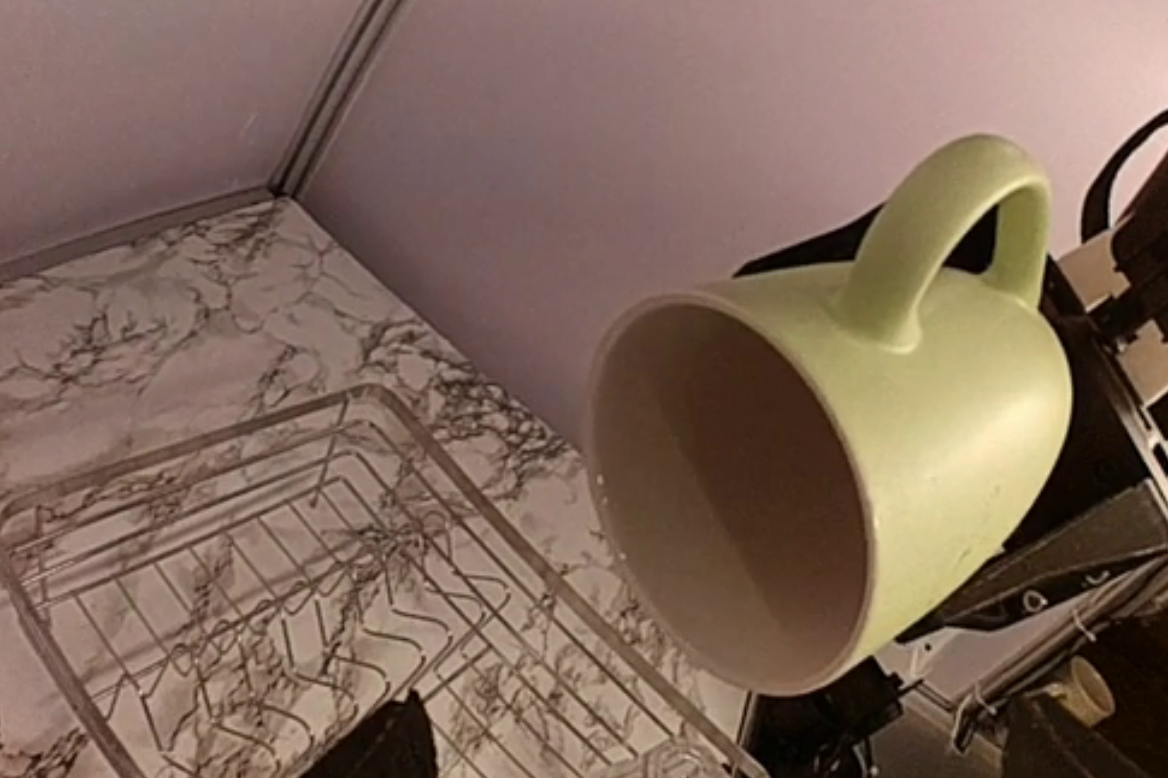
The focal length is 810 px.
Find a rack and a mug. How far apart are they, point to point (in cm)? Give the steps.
Rack: at (225, 596), depth ≈ 44.8 cm
Mug: at (728, 454), depth ≈ 17.7 cm
Difference in the image plane ≈ 35.3 cm
Depth difference = 44.8 − 17.7 = 27.1 cm
Straight-line distance = √(difference in the image plane² + depth difference²) = √(35.3² + 27.1²) = 44.5 cm
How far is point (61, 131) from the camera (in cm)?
48.0
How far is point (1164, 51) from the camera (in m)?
0.64
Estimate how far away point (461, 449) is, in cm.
71.9
